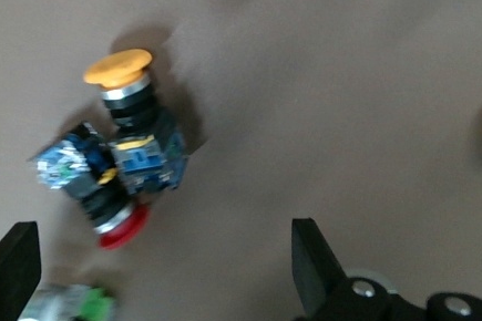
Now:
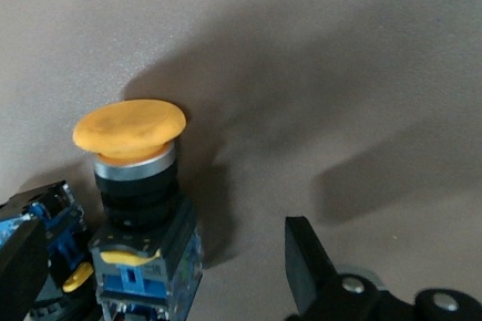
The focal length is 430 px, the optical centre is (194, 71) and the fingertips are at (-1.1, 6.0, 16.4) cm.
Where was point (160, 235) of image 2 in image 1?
[151, 128]
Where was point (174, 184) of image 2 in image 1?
[153, 97]
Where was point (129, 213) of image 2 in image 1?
[128, 117]
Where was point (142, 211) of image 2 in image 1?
[136, 115]
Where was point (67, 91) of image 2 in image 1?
[73, 58]
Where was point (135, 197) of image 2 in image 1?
[130, 107]
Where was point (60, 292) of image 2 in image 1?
[98, 186]
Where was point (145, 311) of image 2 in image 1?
[153, 178]
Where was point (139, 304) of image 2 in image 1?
[148, 175]
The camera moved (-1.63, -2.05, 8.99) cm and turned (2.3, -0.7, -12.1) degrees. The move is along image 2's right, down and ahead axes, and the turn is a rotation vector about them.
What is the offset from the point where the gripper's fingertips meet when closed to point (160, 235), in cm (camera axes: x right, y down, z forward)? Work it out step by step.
In image 1: (151, 128)
Lens distortion: small
With the camera's turn undone = (151, 128) rotated by (-2.3, 0.7, 12.1) degrees = (143, 136)
Disparity in y = 136 - 235 = -99 px
Pixels from centre = 136 - 71 = 65 px
Depth = (focal length * move down - pixels from centre * move ahead) / disparity = (430 * (-2.05) - 65 * 8.99) / (-99) = (-881.5 - 584.35) / (-99) = -1465.85 / (-99) = 14.8 cm
Right of the camera = (x - centre x) * depth / focal length = (160 - 194) * 14.8 / 430 = -1.2 cm
Down from the camera = (y - centre y) * depth / focal length = (235 - 71) * 14.8 / 430 = 5.6 cm
From the fingertips = (right, down, depth) - fingertips = (-1.2, 5.6, 14.8) - (-1.1, 6.0, 16.4) = (-0.1, -0.4, -1.6) cm
If I closed now, would that point be between the fingertips? yes
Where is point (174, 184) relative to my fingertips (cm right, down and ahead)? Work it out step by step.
In image 1: (153, 97)
Lens distortion: small
With the camera's turn undone = (153, 97) rotated by (-2.3, 0.7, 12.1) degrees = (152, 106)
Disparity in y = 106 - 184 = -78 px
Pixels from centre = 106 - 71 = 35 px
Depth = (focal length * move down - pixels from centre * move ahead) / disparity = (430 * (-2.05) - 35 * 8.99) / (-78) = (-881.5 - 314.65) / (-78) = -1196.15 / (-78) = 15.3 cm
Right of the camera = (x - centre x) * depth / focal length = (174 - 194) * 15.3 / 430 = -0.7 cm
Down from the camera = (y - centre y) * depth / focal length = (184 - 71) * 15.3 / 430 = 4.0 cm
From the fingertips = (right, down, depth) - fingertips = (-0.7, 4.0, 15.3) - (-1.1, 6.0, 16.4) = (0.4, -2.0, -1.1) cm
If I closed now, would that point be between the fingertips? no
